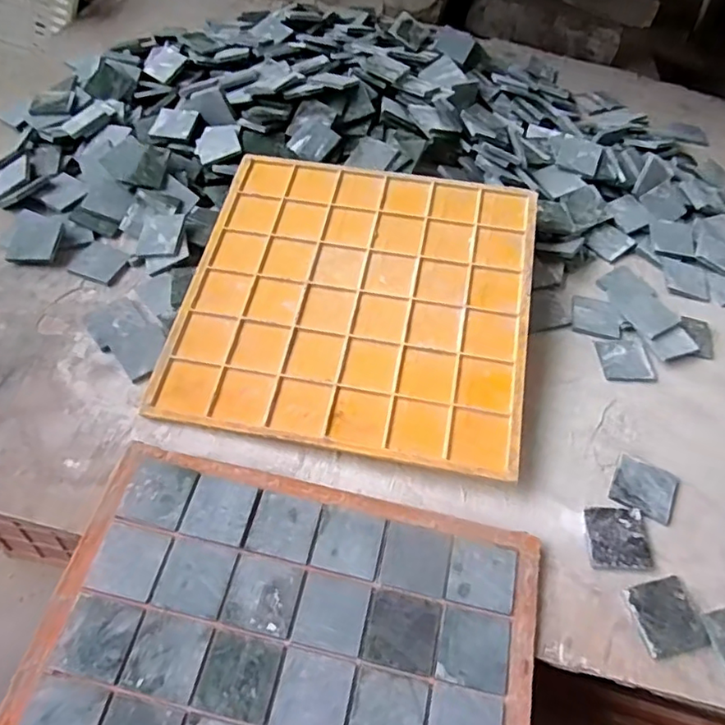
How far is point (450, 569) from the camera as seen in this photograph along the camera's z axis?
43.1 centimetres

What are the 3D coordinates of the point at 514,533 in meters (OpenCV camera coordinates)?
(0.120, 0.134, 0.446)

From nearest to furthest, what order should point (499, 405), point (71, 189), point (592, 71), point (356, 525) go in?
point (356, 525), point (499, 405), point (71, 189), point (592, 71)

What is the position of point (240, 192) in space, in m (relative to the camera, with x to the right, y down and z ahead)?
(-0.130, -0.181, 0.604)

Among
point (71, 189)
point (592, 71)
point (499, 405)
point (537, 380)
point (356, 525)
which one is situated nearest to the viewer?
point (356, 525)

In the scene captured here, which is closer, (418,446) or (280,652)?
(280,652)

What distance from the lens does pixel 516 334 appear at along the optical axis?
522mm

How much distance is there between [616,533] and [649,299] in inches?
10.55

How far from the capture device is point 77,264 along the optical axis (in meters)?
0.58

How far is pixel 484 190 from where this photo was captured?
601 mm

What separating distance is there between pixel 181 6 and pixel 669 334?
2.821 feet

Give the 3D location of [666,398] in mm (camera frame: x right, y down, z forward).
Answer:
(288, 34, 535)

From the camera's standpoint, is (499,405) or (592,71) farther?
(592,71)

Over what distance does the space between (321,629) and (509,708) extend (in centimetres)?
13.8

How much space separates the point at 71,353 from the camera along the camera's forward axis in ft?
1.73

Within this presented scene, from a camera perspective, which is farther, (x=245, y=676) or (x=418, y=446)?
(x=418, y=446)

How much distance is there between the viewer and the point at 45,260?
57.0 centimetres

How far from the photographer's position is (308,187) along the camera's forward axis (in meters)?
0.61

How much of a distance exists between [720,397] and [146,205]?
2.002 feet

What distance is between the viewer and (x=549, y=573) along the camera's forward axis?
442mm

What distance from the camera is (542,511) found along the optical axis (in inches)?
18.41

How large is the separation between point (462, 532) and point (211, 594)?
0.20 m

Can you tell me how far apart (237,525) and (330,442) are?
0.10 m
